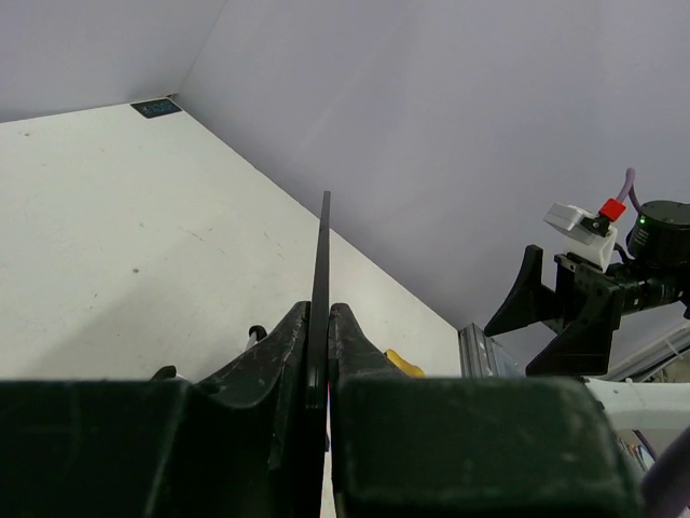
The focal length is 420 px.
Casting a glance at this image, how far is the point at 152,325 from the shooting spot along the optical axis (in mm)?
405

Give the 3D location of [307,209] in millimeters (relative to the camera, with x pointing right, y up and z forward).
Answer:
(-58, 106, 843)

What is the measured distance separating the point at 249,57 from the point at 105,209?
1.389 ft

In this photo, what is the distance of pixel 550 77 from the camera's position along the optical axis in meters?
0.672

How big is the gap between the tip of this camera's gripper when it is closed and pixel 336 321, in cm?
3.1

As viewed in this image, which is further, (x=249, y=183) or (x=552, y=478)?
(x=249, y=183)

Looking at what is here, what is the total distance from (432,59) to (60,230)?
0.598 metres

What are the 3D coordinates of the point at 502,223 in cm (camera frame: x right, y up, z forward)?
(31.1, 7.3, 79.0)

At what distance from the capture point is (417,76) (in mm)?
710

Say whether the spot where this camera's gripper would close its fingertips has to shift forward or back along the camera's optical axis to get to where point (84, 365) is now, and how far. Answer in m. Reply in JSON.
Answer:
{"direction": "forward", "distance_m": 0.189}

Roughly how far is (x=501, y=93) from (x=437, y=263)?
0.328m

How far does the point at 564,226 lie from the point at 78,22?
1.875ft

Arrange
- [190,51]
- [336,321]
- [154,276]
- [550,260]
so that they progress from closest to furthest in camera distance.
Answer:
[336,321] → [154,276] → [190,51] → [550,260]

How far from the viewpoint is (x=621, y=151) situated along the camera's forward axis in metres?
0.697

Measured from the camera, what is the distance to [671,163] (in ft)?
2.263

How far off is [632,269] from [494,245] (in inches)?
13.96

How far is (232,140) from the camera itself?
0.815 metres

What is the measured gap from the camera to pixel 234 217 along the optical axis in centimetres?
62.5

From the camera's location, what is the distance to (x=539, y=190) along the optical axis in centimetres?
75.0

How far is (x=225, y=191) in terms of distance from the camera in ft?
2.170

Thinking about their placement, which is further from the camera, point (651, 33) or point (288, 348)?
point (651, 33)

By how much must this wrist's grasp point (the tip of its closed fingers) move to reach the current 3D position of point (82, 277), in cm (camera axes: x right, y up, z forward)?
(-23.3, 0.3, 24.3)

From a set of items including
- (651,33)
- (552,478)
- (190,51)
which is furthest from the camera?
(190,51)

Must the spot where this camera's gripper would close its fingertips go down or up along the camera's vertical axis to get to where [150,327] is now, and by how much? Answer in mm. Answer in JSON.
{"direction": "down", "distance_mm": 45}

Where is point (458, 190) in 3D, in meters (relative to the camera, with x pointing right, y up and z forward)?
(0.224, 0.133, 0.778)

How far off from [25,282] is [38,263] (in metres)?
0.025
